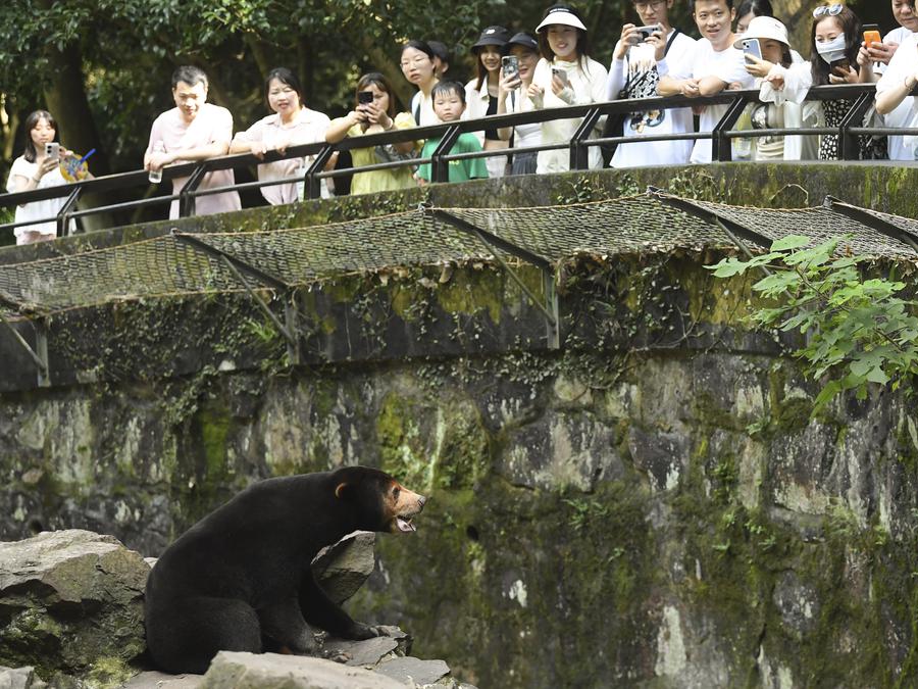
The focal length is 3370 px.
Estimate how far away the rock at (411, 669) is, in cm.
1526.6
